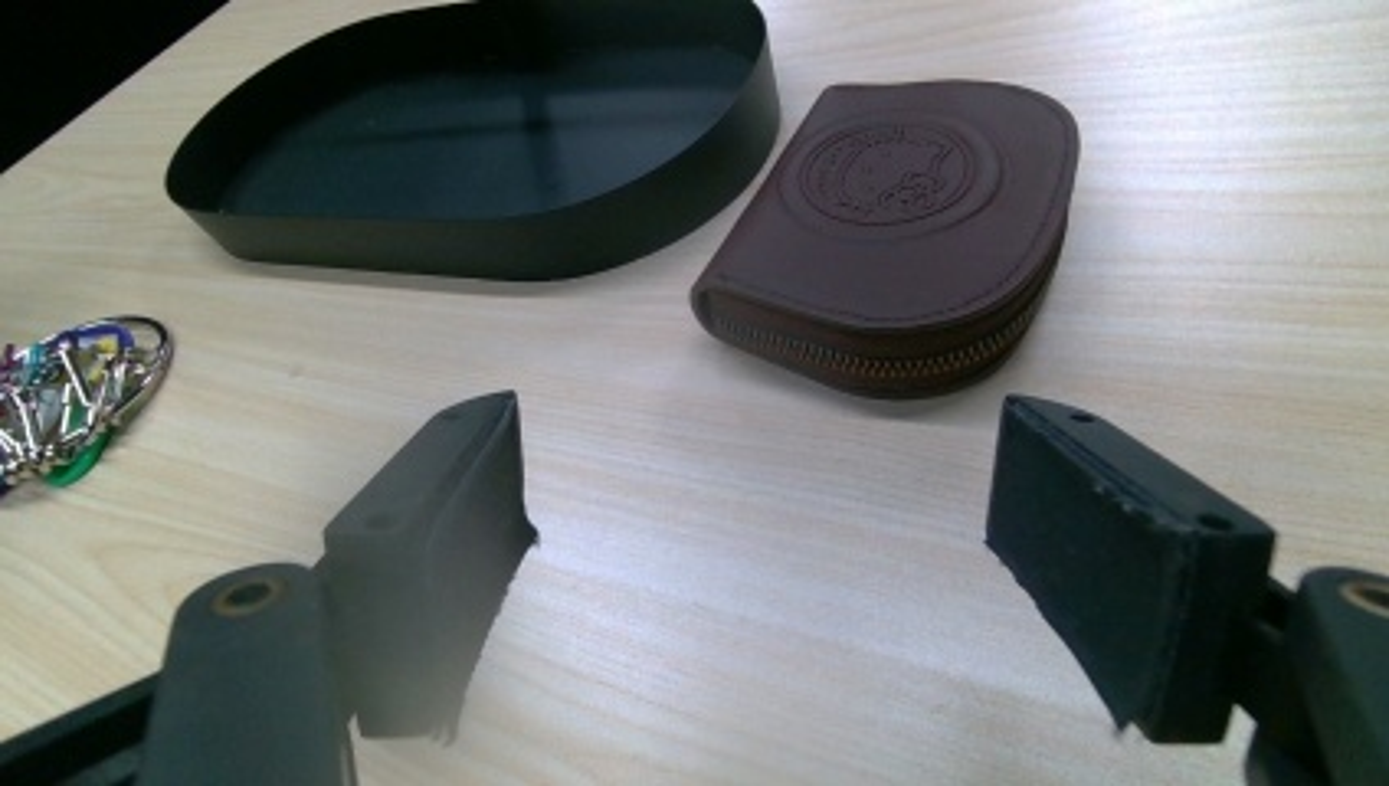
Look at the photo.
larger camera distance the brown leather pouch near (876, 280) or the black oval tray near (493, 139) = The black oval tray
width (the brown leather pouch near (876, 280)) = 83 mm
